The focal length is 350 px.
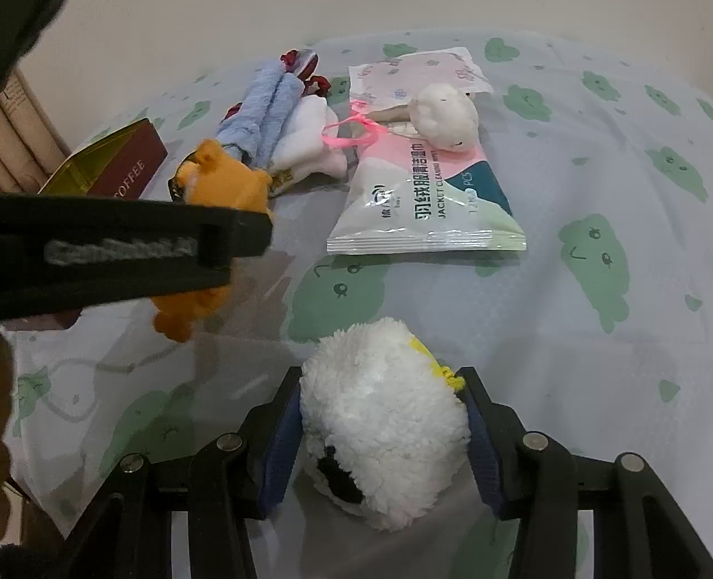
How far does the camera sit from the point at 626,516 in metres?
0.043

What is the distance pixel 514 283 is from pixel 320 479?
122 mm

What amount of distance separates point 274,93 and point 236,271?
0.129 m

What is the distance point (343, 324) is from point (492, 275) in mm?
75

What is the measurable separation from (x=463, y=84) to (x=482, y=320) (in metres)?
0.157

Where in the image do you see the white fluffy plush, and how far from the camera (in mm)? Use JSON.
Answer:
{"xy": [383, 421], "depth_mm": 93}

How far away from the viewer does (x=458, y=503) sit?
10.5 cm

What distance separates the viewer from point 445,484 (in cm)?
9.3

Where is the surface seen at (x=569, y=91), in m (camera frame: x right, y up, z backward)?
(0.207, 0.197, -0.254)

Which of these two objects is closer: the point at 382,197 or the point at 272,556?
the point at 272,556

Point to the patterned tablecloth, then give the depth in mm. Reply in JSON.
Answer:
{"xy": [636, 219], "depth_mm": 157}

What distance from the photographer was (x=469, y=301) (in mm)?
154

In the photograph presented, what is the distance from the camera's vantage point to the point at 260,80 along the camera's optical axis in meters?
0.206

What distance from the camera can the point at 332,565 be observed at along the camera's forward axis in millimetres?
99

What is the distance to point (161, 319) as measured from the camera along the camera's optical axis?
0.472ft

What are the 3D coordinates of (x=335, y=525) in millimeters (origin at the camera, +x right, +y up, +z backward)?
(-10, -89, -109)

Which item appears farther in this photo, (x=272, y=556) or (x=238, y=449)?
(x=272, y=556)

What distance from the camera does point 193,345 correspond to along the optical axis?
0.169m

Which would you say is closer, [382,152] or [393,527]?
[393,527]
